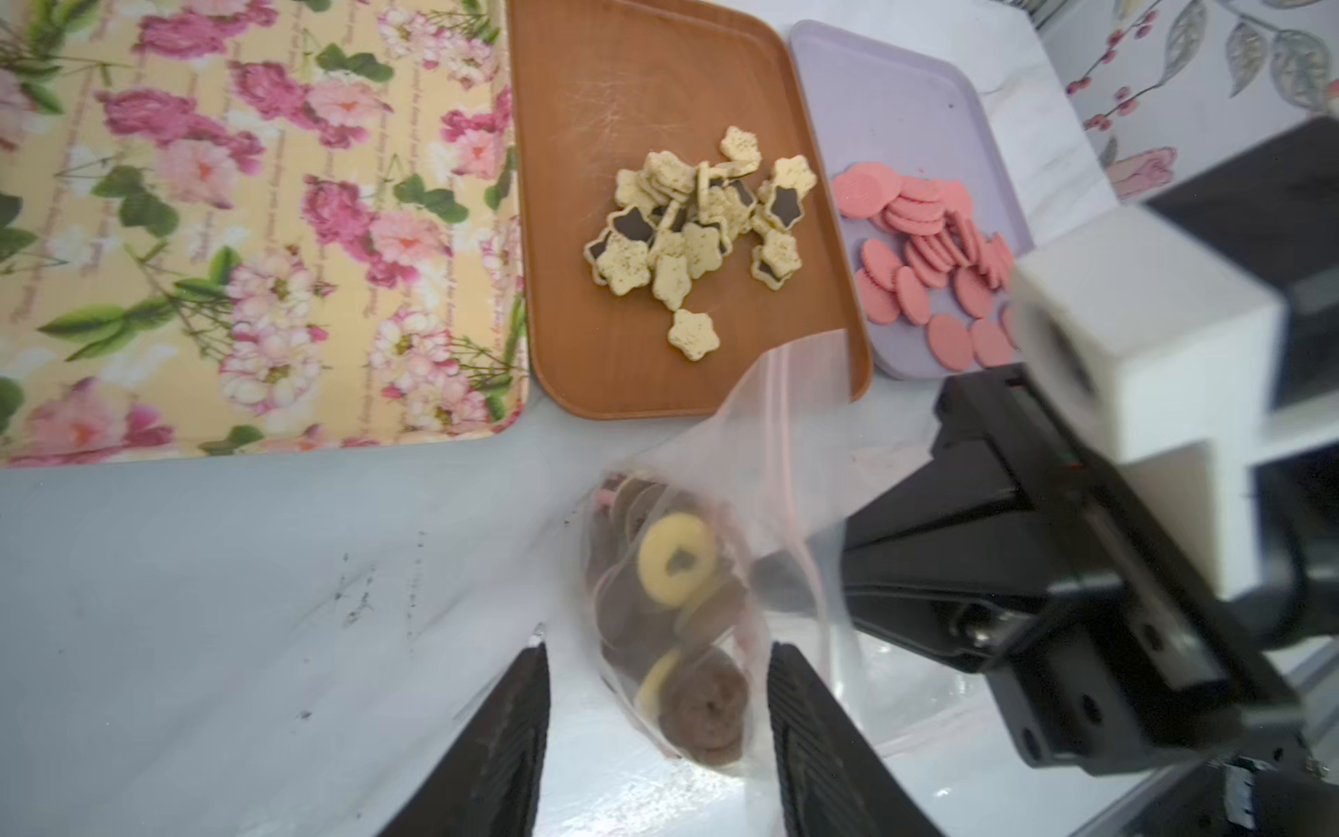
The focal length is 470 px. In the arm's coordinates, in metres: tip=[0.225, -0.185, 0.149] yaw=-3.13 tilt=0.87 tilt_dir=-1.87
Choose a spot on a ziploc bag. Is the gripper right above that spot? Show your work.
Ziploc bag: at (708, 582)
Spot straight below the gripper: (561, 627)
Gap right in the picture ≈ 0.028 m
Gap up in the picture ≈ 0.017 m
Picture right, in the arm's axes = (cos(yaw), sin(yaw)) = (cos(-3.13), sin(-3.13)) = (-1.000, -0.012)
Picture up, in the arm's axes = (-sin(yaw), cos(yaw)) = (0.012, -1.000)
Move = gap right * picture right + gap up * picture up = 0.028 * (-1.000, -0.012) + 0.017 * (0.012, -1.000) = (-0.028, -0.017) m
Target = tip + move = (0.225, -0.185) + (-0.028, -0.017) = (0.197, -0.202) m
Length of the move = sqrt((-0.028)^2 + (-0.017)^2) = 0.033 m
Lined up (within 0.02 m)? 0.033 >= 0.02, so no
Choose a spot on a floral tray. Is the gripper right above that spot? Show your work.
Floral tray: at (262, 280)
Spot straight below the gripper: (561, 627)
Gap right in the picture ≈ -0.145 m
Gap up in the picture ≈ 0.139 m
Picture right, in the arm's axes = (cos(yaw), sin(yaw)) = (cos(-3.13), sin(-3.13)) = (-1.000, -0.012)
Picture up, in the arm's axes = (-sin(yaw), cos(yaw)) = (0.012, -1.000)
Move = gap right * picture right + gap up * picture up = -0.145 * (-1.000, -0.012) + 0.139 * (0.012, -1.000) = (0.147, -0.137) m
Target = tip + move = (0.225, -0.185) + (0.147, -0.137) = (0.372, -0.322) m
Length of the move = sqrt(0.147^2 + (-0.137)^2) = 0.201 m
Lined up (within 0.02 m)? 0.201 >= 0.02, so no
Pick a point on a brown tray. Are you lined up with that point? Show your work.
Brown tray: at (634, 77)
Spot straight below the gripper: (561, 627)
Gap right in the picture ≈ 0.026 m
Gap up in the picture ≈ 0.329 m
Picture right, in the arm's axes = (cos(yaw), sin(yaw)) = (cos(-3.13), sin(-3.13)) = (-1.000, -0.012)
Picture up, in the arm's axes = (-sin(yaw), cos(yaw)) = (0.012, -1.000)
Move = gap right * picture right + gap up * picture up = 0.026 * (-1.000, -0.012) + 0.329 * (0.012, -1.000) = (-0.022, -0.329) m
Target = tip + move = (0.225, -0.185) + (-0.022, -0.329) = (0.203, -0.514) m
Length of the move = sqrt((-0.022)^2 + (-0.329)^2) = 0.330 m
Lined up (within 0.02 m)? 0.330 >= 0.02, so no
